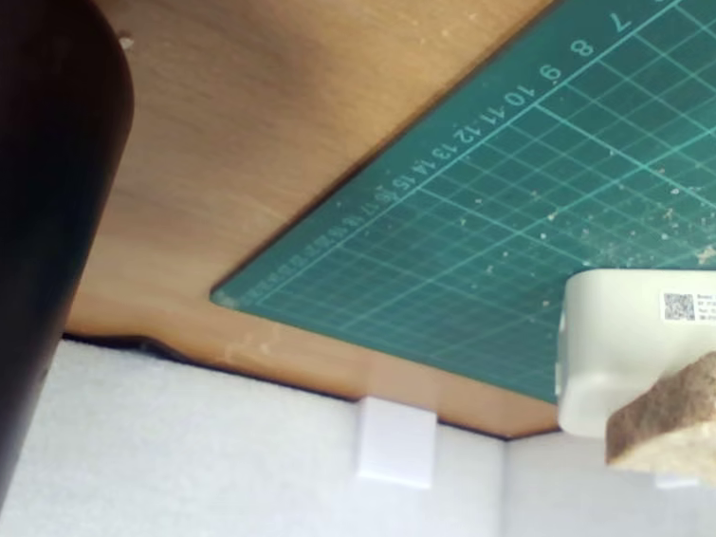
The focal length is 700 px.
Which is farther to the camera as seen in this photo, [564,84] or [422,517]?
[422,517]

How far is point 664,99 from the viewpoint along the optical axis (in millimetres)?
238

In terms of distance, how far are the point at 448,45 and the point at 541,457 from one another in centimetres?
50.7

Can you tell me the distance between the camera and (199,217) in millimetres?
366

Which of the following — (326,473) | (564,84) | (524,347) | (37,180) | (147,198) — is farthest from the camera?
(326,473)

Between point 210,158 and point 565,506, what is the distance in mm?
460

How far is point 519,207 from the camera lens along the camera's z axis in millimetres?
313

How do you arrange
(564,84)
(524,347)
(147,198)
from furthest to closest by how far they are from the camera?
(524,347) → (147,198) → (564,84)

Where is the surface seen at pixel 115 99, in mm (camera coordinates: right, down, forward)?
(-65, -46, 200)

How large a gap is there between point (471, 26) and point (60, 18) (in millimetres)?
118

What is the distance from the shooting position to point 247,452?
56.8 cm

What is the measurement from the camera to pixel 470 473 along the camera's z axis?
66.4cm

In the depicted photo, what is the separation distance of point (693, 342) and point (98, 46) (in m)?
0.28

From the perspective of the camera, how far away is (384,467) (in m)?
0.61

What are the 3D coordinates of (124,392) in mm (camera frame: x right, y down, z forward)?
(-172, 92, 543)

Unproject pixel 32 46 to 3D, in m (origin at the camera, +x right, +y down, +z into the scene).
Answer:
(-0.076, -0.052, 0.176)

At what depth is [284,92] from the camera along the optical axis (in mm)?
268

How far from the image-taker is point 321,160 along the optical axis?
1.003ft

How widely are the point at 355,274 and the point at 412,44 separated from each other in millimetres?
181

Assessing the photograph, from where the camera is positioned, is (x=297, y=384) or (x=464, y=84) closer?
(x=464, y=84)

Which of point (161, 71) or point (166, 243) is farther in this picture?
point (166, 243)

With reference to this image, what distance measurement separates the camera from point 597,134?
0.852ft

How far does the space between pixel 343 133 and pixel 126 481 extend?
35.1cm
